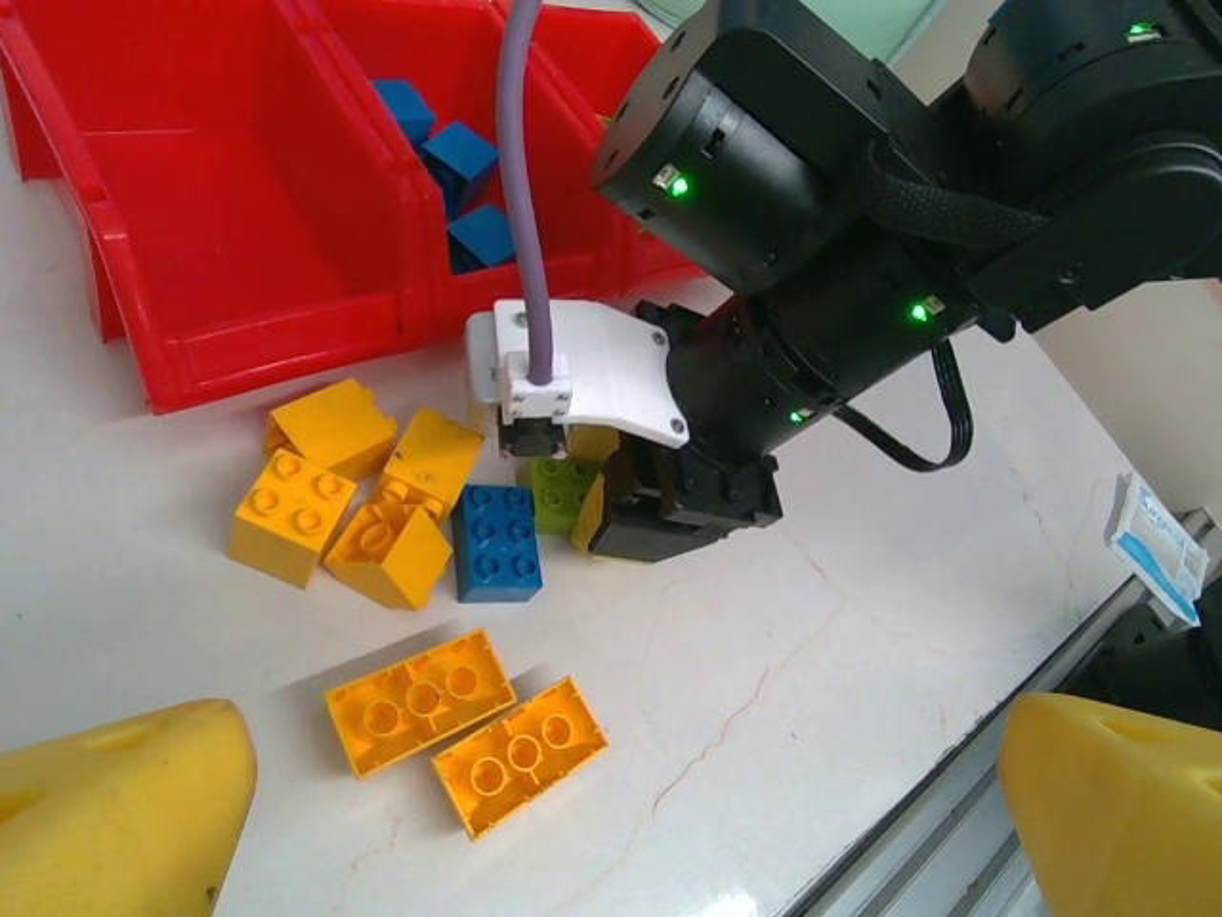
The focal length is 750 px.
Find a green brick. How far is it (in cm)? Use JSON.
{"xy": [558, 486], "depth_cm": 34.9}
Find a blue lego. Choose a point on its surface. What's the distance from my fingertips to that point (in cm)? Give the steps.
Where the fingertips would meet: pixel (624, 737), depth: about 9.4 cm
Blue lego: pixel (499, 568), depth: about 30.9 cm
Ahead = object depth - fingertip depth = 30.9 - 9.4 = 21.5 cm
Right of the fingertips: about -4.8 cm
Down from the fingertips: about 1.1 cm
Straight-line distance = sqrt(ahead^2 + right^2 + down^2) = sqrt(21.5^2 + (-4.8)^2 + 1.1^2) = 22.1 cm
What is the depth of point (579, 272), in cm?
39.7
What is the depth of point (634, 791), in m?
0.310
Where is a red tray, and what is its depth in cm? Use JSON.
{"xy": [260, 220], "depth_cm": 36.9}
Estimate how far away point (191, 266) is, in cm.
33.9
